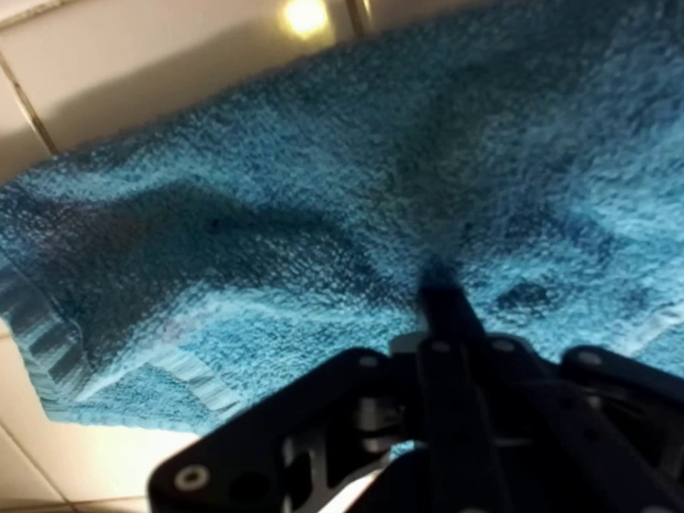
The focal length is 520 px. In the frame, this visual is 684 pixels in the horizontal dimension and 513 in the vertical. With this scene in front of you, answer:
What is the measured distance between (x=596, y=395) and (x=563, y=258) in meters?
0.05

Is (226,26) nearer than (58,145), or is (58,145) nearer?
(226,26)

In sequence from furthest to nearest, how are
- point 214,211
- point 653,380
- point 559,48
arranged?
point 214,211 → point 559,48 → point 653,380

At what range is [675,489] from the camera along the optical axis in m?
0.07

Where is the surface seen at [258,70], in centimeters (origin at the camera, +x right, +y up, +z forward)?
(-2.5, 5.5, 15.6)

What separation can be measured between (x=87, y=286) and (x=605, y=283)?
163 millimetres

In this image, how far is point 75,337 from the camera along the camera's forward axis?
172 mm

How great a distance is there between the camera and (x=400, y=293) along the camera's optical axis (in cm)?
16.0

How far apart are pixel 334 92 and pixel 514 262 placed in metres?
0.07

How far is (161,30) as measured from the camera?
0.508ft

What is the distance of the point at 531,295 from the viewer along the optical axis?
15.8 cm

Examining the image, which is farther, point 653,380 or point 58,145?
point 58,145

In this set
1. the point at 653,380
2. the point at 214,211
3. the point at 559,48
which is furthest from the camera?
the point at 214,211

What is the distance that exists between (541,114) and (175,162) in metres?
0.10

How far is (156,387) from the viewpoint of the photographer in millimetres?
196

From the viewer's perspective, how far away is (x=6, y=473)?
284 mm

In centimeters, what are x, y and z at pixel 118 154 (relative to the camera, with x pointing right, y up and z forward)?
(-6.8, 3.1, 16.0)

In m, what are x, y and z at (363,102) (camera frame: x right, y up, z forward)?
(0.006, 0.043, 0.146)

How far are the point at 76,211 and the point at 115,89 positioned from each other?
0.04 m

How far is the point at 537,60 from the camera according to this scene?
0.14 meters

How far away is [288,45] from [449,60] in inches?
1.83

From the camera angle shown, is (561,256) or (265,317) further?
(265,317)

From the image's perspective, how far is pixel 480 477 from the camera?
0.250 feet
